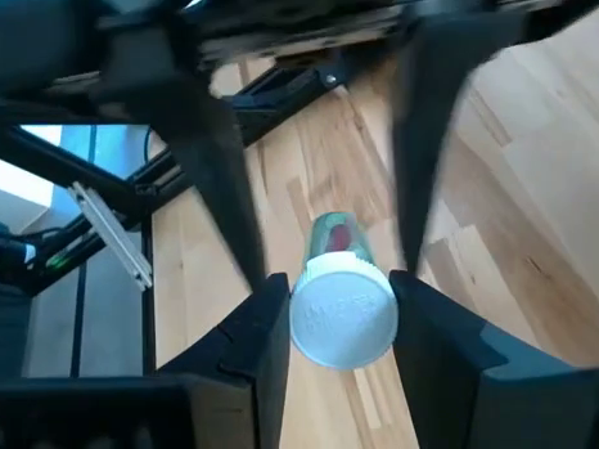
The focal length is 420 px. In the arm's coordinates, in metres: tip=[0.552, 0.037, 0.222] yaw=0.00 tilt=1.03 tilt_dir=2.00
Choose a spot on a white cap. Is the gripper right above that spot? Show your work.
White cap: at (342, 317)
Spot straight below the gripper: (342, 288)
Offset right in the picture ≈ 0.004 m
Offset up in the picture ≈ -0.011 m
Picture right, in the arm's axes = (cos(yaw), sin(yaw)) = (cos(0.00), sin(0.00)) = (1.000, 0.000)
Picture up, in the arm's axes = (-sin(yaw), cos(yaw)) = (0.000, 1.000)
Move = offset right * picture right + offset up * picture up = 0.004 * (1.000, 0.000) + (-0.011) * (0.000, 1.000) = (0.004, -0.011) m
Goal = tip + move = (0.552, 0.037) + (0.004, -0.011) = (0.556, 0.026) m
Length of the move = sqrt(0.004^2 + (-0.011)^2) = 0.012 m
Lined up (within 0.02 m)? 0.012 < 0.02, so yes
